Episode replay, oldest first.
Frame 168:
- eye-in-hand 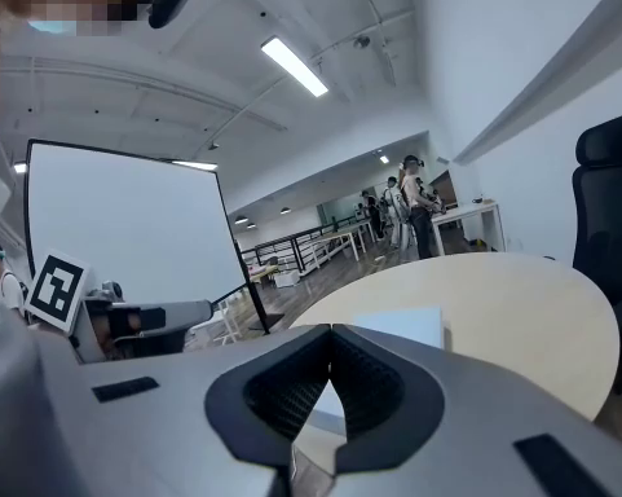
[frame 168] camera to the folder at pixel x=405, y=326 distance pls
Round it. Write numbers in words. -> forty-one centimetres
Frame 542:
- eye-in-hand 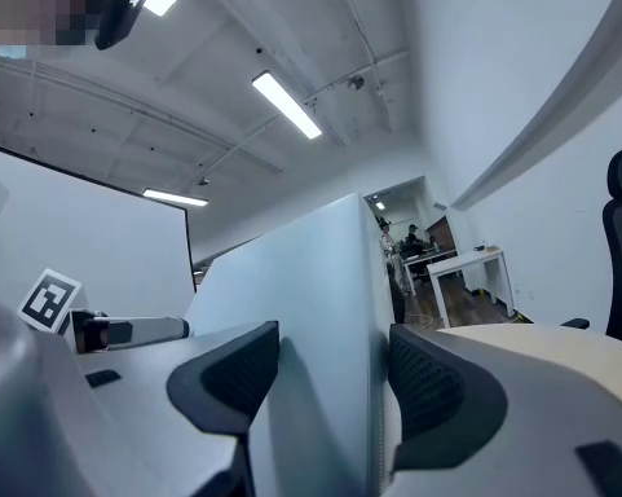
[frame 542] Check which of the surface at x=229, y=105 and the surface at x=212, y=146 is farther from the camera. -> the surface at x=212, y=146
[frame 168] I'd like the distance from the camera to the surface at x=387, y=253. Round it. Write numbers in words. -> four hundred twenty-six centimetres
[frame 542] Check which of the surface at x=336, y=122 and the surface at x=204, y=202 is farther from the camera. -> the surface at x=204, y=202
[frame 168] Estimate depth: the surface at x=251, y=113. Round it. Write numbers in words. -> three hundred seven centimetres
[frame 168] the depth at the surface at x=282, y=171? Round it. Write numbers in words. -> four hundred twenty-five centimetres
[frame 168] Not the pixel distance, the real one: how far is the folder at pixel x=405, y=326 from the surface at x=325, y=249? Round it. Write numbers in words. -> five hundred six centimetres
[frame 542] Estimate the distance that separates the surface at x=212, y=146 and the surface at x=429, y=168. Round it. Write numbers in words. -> three hundred eighty-six centimetres
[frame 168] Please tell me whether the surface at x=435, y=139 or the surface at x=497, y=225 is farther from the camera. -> the surface at x=435, y=139
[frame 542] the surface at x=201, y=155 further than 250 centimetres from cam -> yep
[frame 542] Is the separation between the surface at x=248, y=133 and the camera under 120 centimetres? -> nope
